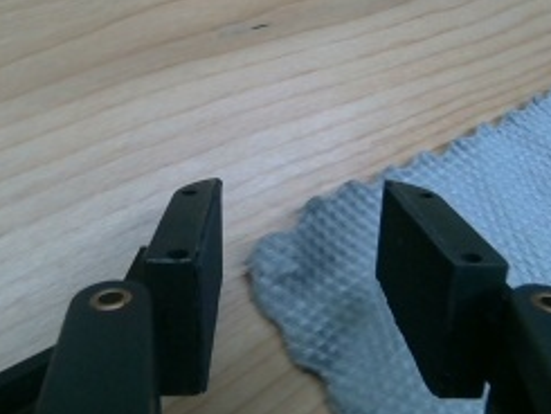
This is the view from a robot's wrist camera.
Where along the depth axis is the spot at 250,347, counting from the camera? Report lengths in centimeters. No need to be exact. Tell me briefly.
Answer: About 10 cm from the camera.
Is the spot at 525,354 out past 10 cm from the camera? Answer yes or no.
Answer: no
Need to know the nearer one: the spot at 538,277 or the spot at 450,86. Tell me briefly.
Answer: It's the spot at 538,277.
